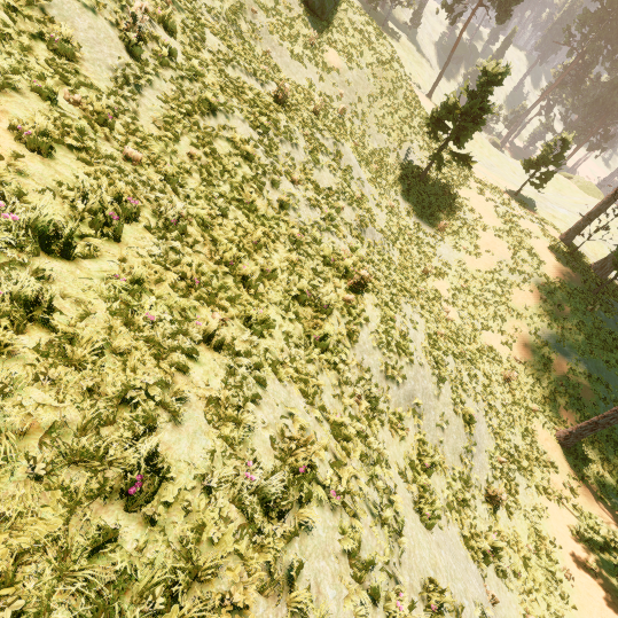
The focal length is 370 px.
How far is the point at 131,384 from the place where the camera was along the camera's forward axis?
3.51 metres

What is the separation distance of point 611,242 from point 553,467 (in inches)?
1181

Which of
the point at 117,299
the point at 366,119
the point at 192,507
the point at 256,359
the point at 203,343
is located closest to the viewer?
the point at 192,507

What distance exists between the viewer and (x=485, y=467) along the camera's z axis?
13.6 metres

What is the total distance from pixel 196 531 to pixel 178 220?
18.8 ft

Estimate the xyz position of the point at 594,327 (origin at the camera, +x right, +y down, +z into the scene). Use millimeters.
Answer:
(18859, 1218, 23615)

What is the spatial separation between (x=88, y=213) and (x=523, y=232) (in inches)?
1193

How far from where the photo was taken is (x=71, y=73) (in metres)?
7.27

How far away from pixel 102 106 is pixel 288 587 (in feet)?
27.9

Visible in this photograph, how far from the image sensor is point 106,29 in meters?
8.73

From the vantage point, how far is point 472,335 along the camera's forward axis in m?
20.3

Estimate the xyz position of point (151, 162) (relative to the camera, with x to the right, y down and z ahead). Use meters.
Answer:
(-3.34, -3.13, 7.98)

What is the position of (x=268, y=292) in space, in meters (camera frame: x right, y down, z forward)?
(-0.89, -0.36, 8.27)

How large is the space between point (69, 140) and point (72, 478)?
545cm

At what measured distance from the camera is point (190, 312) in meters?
5.23

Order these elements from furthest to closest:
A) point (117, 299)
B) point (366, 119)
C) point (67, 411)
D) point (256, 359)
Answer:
point (366, 119), point (256, 359), point (117, 299), point (67, 411)

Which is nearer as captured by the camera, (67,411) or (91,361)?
(67,411)

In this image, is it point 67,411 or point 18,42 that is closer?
point 67,411

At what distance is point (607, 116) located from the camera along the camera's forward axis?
65.4m

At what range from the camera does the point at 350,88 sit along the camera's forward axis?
81.3ft

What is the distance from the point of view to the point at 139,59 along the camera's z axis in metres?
9.36

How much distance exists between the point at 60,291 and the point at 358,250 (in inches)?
419

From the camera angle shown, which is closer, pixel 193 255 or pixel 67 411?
pixel 67 411
